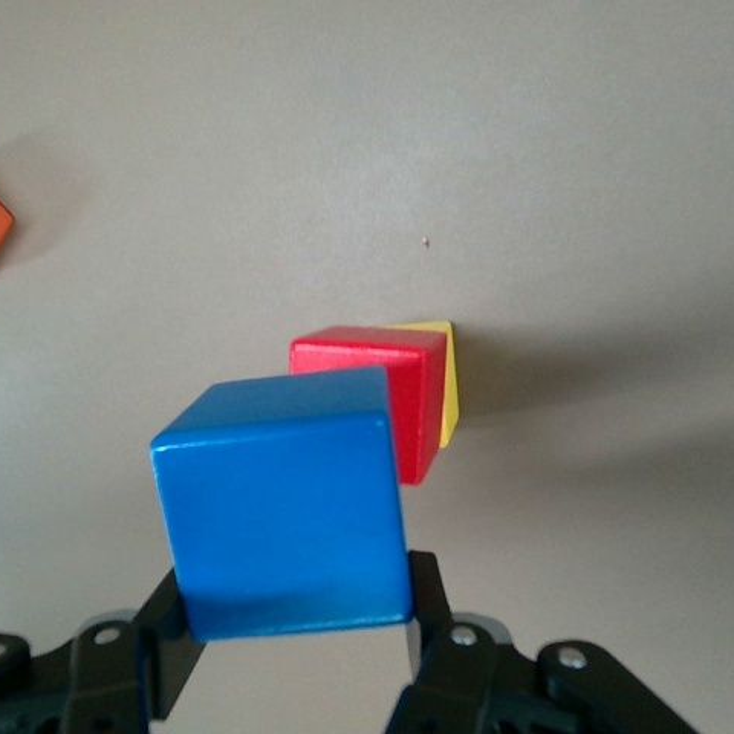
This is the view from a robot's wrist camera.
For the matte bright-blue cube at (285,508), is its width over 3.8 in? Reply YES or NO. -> NO
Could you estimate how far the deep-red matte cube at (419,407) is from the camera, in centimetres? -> It's roughly 19.9 cm from the lens.
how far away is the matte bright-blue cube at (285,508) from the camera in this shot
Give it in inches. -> It's 5.0 in away.
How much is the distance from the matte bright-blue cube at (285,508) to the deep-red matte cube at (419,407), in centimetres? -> Around 8.2 cm.
